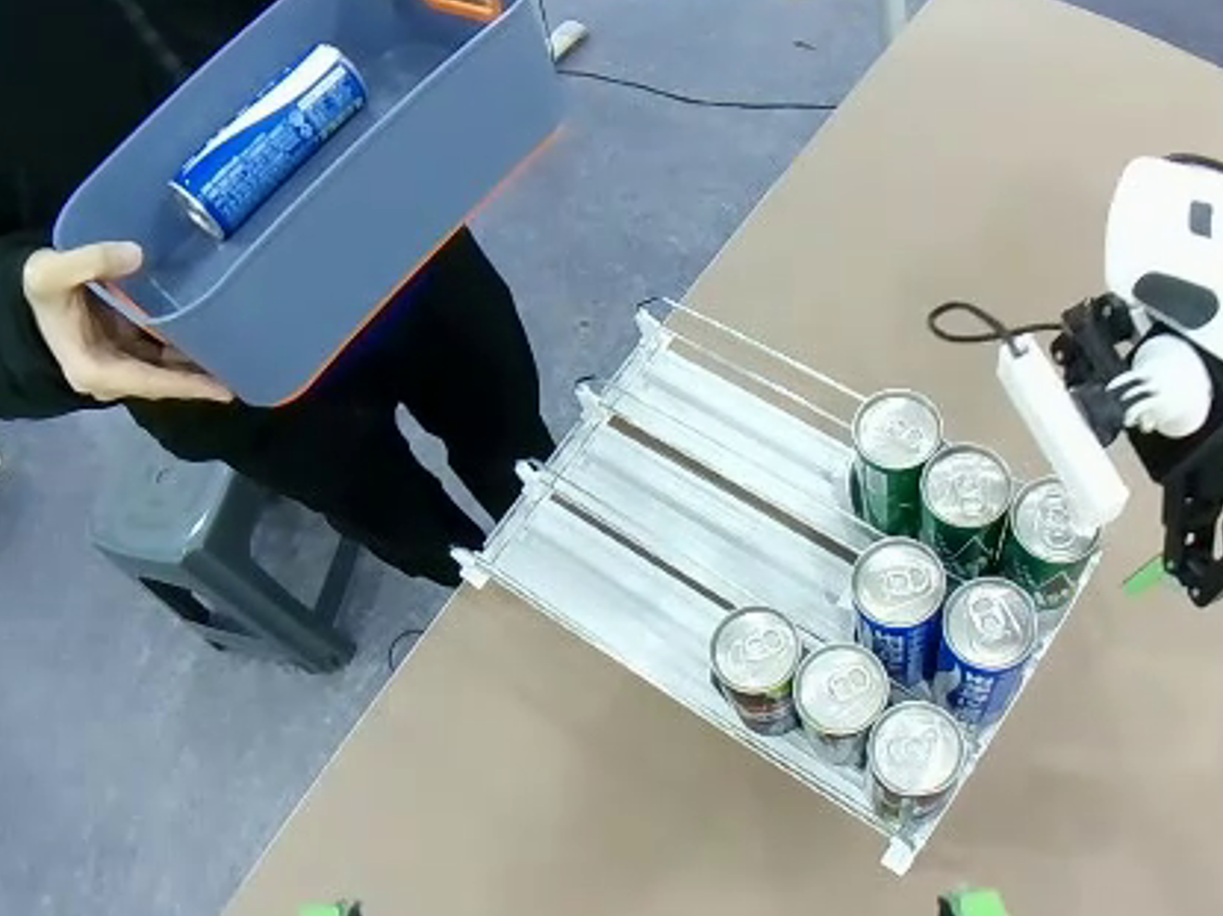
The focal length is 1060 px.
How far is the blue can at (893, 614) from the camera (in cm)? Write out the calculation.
Real span ≈ 4.4 cm
Edge pixels: (856, 614), (938, 614)
Span in pixels = 938 − 856 = 82 px
Depth = focal length × real span ÷ span in pixels = 1060 × 4.4 ÷ 82 = 56.9 cm
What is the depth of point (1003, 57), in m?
0.841
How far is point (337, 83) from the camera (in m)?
0.578
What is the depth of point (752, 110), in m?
2.044
